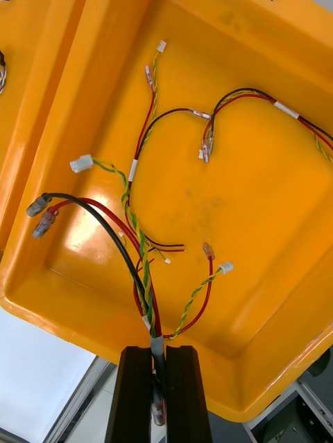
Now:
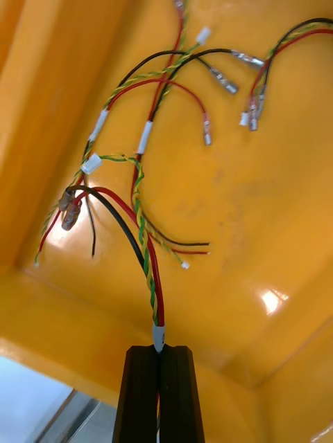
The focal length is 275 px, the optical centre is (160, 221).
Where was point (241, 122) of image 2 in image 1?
[199, 156]
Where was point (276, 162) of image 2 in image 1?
[228, 182]
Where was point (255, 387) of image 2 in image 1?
[233, 358]
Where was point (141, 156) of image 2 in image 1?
[131, 183]
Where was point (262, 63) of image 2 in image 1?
[209, 116]
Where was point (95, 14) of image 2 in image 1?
[94, 99]
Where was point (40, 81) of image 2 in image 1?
[62, 145]
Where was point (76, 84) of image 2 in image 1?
[84, 139]
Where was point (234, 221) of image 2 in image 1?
[202, 226]
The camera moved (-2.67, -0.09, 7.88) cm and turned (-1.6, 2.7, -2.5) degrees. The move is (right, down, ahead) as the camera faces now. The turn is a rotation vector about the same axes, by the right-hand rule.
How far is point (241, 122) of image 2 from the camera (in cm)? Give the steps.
In image 1: (199, 156)
Lens distortion: small
With the camera's turn undone = (199, 156) rotated by (1.6, -2.7, 2.5) degrees = (189, 150)
Shift in x = 189 - 241 = -52 px
Pixels from centre = 189 - 160 = 29 px
Depth = (focal length * move right - pixels from centre * move ahead) / shift = (275 * (-2.67) - 29 * 7.88) / (-52) = (-734.25 - 228.52) / (-52) = -962.77 / (-52) = 18.5 cm
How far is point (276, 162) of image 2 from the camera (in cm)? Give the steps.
In image 1: (228, 182)
Lens distortion: small
With the camera's turn undone = (228, 182) rotated by (1.6, -2.7, 2.5) degrees = (216, 177)
Shift in x = 216 - 276 = -60 px
Pixels from centre = 216 - 160 = 56 px
Depth = (focal length * move right - pixels from centre * move ahead) / shift = (275 * (-2.67) - 56 * 7.88) / (-60) = (-734.25 - 441.28) / (-60) = -1175.53 / (-60) = 19.6 cm
